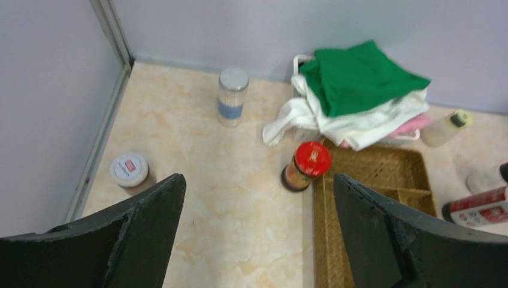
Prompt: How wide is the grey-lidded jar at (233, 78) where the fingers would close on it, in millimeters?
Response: 55 mm

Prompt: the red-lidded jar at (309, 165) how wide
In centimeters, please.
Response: 5 cm

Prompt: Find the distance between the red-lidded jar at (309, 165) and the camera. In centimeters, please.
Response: 46 cm

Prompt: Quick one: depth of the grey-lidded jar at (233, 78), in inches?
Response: 20 in

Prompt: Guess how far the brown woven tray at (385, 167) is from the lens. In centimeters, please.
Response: 64 cm

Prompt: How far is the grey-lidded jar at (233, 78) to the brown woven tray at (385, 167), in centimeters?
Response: 43 cm

